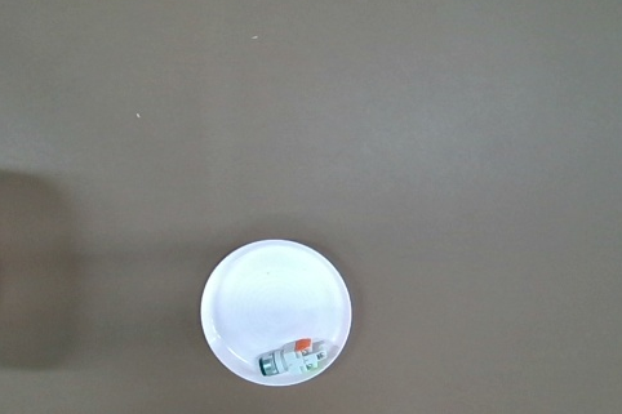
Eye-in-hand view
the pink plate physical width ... 18.6 centimeters
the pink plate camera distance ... 62.1 centimeters
